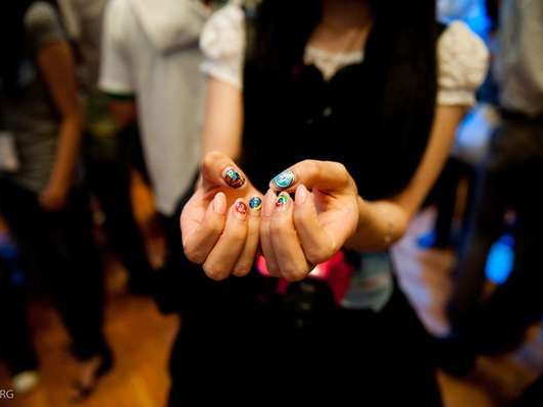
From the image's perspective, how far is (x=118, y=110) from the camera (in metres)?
1.16

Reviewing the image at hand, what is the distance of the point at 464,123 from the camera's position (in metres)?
1.44

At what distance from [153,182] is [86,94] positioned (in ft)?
1.81

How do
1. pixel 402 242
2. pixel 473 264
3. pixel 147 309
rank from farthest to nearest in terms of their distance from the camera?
pixel 402 242, pixel 147 309, pixel 473 264

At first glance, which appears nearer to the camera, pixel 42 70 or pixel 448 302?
pixel 42 70

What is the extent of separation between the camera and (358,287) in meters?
0.66

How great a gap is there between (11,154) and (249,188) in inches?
35.2

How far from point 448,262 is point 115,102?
1632 mm

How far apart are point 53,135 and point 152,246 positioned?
3.45 feet

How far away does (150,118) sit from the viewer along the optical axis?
104cm

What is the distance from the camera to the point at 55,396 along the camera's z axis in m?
1.23

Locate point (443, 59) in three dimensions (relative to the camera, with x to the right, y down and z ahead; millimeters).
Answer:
(290, -243, 633)

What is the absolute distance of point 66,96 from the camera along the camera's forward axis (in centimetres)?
100

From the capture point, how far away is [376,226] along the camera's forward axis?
560 mm

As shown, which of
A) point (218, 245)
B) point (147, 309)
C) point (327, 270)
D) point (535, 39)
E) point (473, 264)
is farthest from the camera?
point (147, 309)

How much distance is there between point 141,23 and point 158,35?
0.07m

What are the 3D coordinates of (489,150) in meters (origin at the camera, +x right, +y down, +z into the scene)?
(0.63, -0.15, 1.09)

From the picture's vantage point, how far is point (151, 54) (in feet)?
3.14

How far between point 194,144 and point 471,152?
3.27 feet

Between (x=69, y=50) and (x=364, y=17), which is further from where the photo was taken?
(x=69, y=50)

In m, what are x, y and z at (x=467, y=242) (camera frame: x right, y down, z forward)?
(0.64, 0.13, 1.23)

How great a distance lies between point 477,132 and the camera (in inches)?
54.4

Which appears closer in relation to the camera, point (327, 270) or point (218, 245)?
point (218, 245)
